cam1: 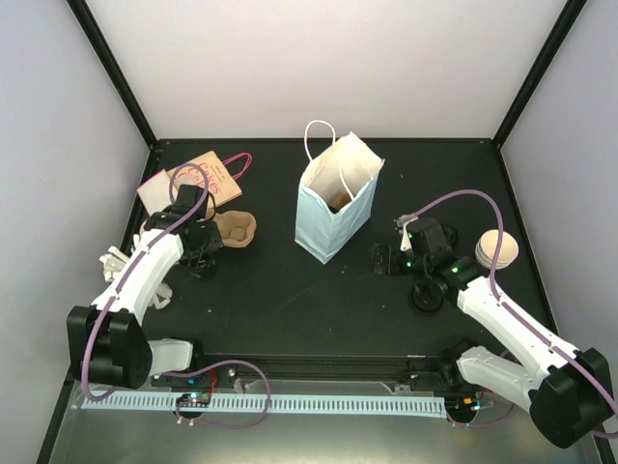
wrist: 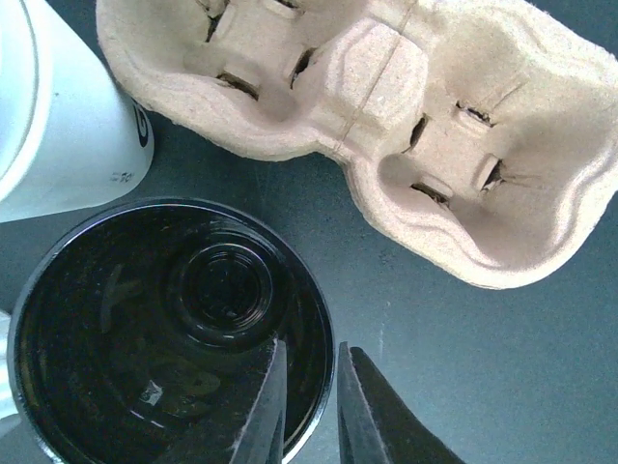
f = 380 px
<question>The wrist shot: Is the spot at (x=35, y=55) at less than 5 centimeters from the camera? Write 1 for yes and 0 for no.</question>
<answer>0</answer>
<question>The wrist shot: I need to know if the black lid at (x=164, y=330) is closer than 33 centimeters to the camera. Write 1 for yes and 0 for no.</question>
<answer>1</answer>
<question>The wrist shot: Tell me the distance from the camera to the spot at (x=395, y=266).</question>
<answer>The spot at (x=395, y=266) sits about 20.8 centimeters away.</answer>
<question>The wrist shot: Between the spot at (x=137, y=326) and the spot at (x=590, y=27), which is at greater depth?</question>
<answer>The spot at (x=590, y=27) lies farther out.</answer>
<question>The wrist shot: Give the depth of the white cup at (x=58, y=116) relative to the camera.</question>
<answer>9.6 centimeters or so.</answer>
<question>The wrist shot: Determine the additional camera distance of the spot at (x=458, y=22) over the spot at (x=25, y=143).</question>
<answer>Around 5.9 centimeters, I think.</answer>
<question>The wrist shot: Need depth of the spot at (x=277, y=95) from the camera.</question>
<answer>18.1 centimeters.</answer>
